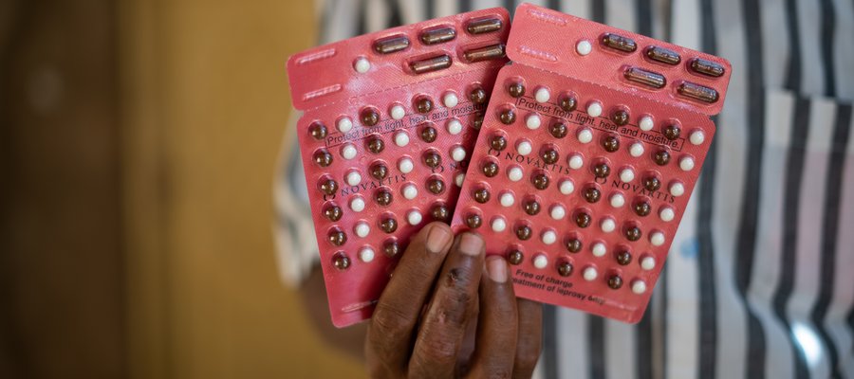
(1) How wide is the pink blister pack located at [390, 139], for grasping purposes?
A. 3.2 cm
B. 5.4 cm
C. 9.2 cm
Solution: C
